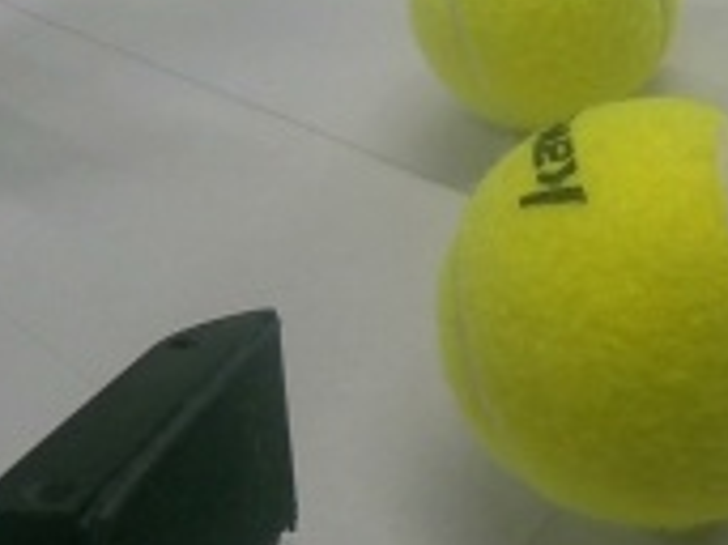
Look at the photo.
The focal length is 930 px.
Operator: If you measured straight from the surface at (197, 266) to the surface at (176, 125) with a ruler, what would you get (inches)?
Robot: 2.8 in
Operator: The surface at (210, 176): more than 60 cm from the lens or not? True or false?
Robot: False
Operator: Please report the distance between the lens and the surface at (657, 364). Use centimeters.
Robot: 11.2 cm
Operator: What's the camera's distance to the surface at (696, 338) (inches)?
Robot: 4.4 in
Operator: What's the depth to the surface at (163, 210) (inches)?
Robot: 10.6 in
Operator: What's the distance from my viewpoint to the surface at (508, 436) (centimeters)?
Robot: 12.9 cm
